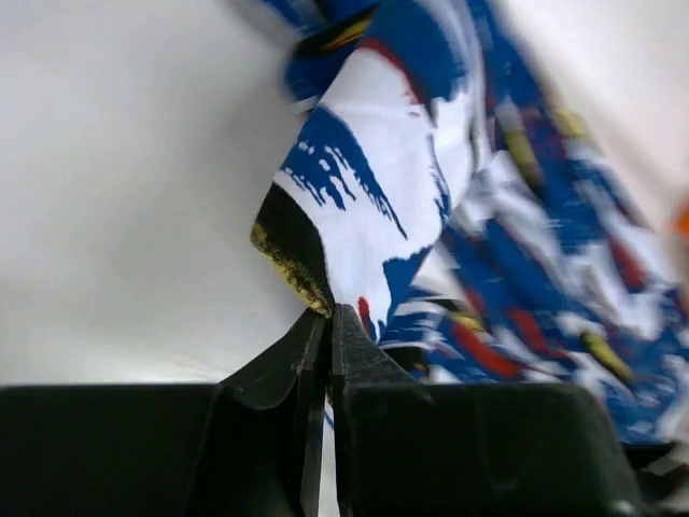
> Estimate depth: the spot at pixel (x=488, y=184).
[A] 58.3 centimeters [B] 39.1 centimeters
[B]
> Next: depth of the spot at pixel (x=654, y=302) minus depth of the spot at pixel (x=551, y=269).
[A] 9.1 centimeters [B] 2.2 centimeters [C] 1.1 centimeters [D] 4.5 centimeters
[A]
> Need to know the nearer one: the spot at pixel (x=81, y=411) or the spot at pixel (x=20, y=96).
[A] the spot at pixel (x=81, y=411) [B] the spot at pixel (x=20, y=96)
[A]
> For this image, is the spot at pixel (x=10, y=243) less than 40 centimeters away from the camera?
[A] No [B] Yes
[B]
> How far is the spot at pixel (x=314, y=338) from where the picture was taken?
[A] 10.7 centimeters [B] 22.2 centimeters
[A]
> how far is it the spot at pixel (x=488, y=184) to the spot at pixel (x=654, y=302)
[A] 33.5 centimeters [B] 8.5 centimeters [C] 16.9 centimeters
[A]
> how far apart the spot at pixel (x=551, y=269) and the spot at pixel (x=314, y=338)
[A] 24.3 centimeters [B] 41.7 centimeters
[B]
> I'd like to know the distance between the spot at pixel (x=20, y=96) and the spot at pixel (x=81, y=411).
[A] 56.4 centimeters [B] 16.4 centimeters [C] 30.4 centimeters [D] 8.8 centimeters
[C]
